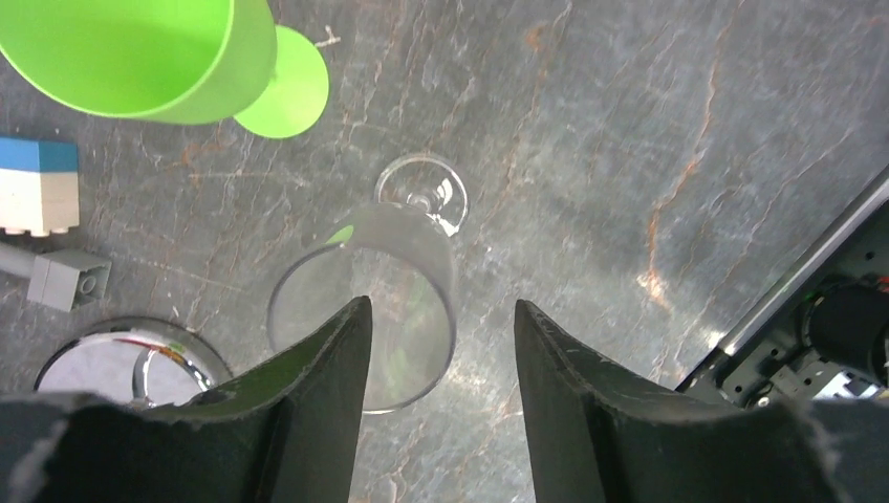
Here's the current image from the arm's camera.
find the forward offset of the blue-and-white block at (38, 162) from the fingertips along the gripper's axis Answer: 5.8 inches
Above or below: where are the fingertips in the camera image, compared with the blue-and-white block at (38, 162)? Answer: below
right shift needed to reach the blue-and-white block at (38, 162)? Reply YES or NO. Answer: NO
